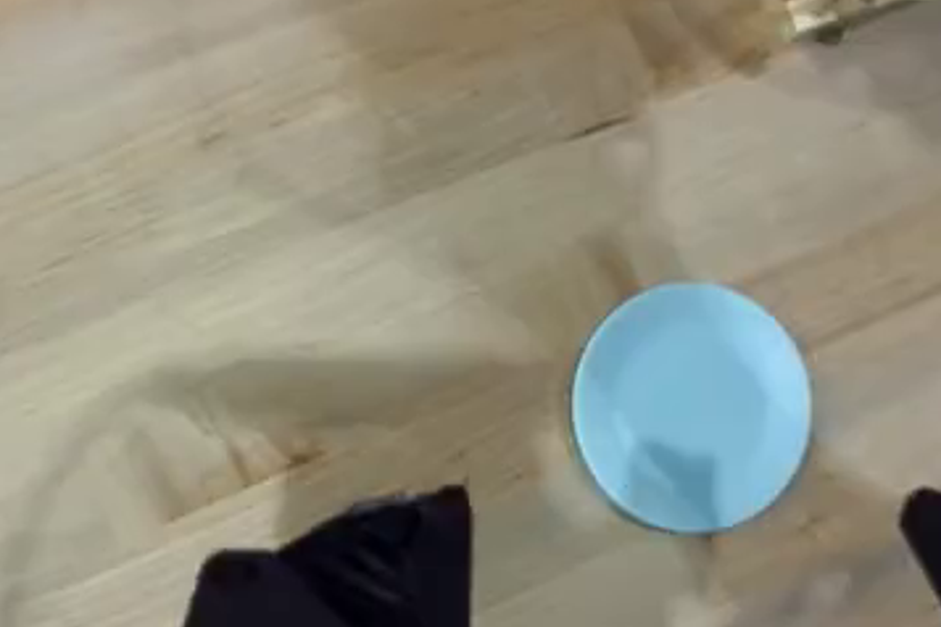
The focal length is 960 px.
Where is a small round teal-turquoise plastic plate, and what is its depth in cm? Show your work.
Position in the image: (694, 401)
Endpoints: (691, 285), (691, 533)
Span in the image = 533 − 285 = 248 px
True span ≈ 11.4 cm
Distance from the camera = focal length × true span ÷ span in the image = 960 × 11.4 ÷ 248 = 44.1 cm
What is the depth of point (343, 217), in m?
0.427
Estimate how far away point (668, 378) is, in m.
0.442
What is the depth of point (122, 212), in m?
0.413
